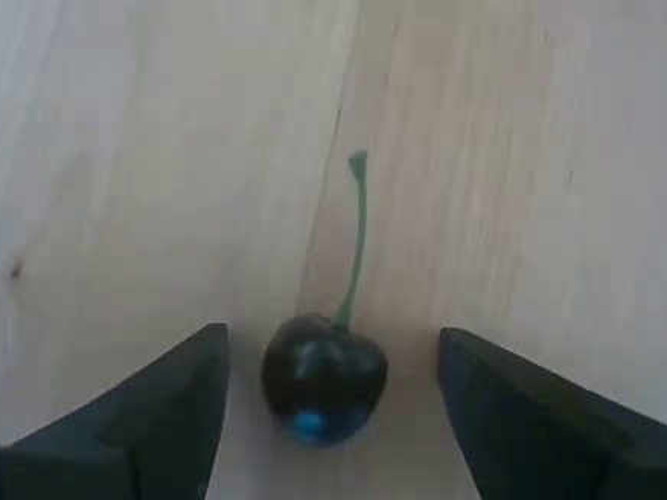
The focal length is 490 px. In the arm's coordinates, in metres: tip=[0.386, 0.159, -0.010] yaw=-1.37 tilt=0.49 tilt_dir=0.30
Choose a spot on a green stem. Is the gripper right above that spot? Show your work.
Green stem: pixel (360, 229)
Going straight down, the gripper lands at: (340, 353)
Error right in the picture ≈ 0.005 m
Error up in the picture ≈ 0.028 m
Picture right, in the arm's axes = (cos(yaw), sin(yaw)) = (cos(-1.37), sin(-1.37)) = (0.199, -0.980)
Picture up, in the arm's axes = (-sin(yaw), cos(yaw)) = (0.980, 0.199)
Move = error right · picture right + error up · picture up = 0.005 · (0.199, -0.980) + 0.028 · (0.980, 0.199) = (0.028, 0.001) m
New position = tip + move = (0.386, 0.159) + (0.028, 0.001) = (0.414, 0.160) m
Distance to move = √(0.028² + 0.001²) = 0.028 m
Lined up (within 0.02 m)? 0.028 ≥ 0.02, so no
